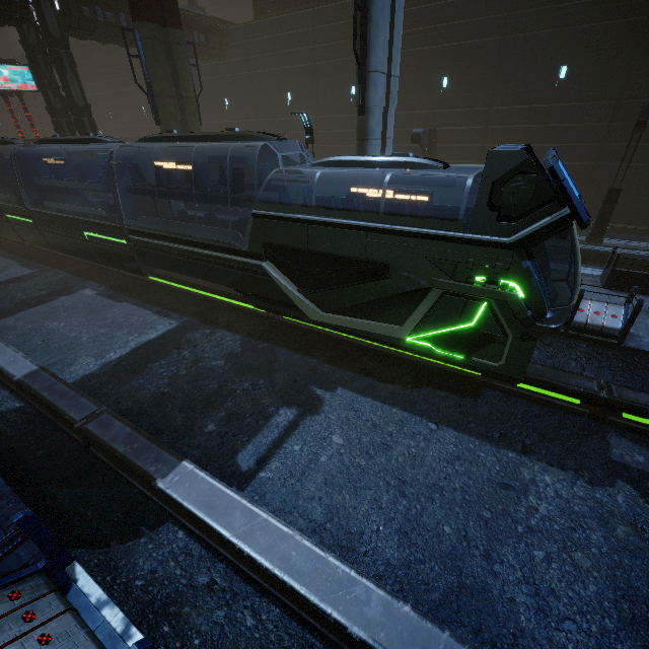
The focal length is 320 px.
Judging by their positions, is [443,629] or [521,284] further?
[521,284]

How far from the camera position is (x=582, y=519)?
5.91 m

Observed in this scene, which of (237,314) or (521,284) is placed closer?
(521,284)

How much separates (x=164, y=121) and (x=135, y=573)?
17496 millimetres

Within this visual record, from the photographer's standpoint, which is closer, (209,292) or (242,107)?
(209,292)

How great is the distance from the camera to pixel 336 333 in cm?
1112

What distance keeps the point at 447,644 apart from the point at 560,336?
8216 millimetres

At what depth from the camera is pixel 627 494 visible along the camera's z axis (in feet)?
20.6

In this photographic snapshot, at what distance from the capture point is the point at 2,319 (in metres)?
13.0

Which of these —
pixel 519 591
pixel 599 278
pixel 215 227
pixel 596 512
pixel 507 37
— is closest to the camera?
pixel 519 591

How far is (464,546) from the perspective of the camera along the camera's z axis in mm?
5590

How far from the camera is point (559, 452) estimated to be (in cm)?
711

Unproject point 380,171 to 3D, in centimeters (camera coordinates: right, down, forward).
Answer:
(216, -585, 1244)

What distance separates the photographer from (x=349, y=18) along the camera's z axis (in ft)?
68.0

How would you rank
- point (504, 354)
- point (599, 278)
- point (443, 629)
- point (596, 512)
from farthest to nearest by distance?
point (599, 278) > point (504, 354) > point (596, 512) > point (443, 629)

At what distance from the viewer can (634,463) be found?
269 inches

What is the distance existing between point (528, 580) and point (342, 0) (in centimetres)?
2925

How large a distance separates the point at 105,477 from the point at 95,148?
2088cm

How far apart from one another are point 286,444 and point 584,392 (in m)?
7.16

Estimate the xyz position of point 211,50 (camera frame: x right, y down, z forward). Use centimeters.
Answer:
(-854, -2071, 2450)

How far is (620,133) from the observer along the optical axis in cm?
1683

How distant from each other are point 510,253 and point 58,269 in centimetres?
2165

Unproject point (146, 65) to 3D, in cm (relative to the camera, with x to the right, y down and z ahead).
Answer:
(-778, -1132, 1418)
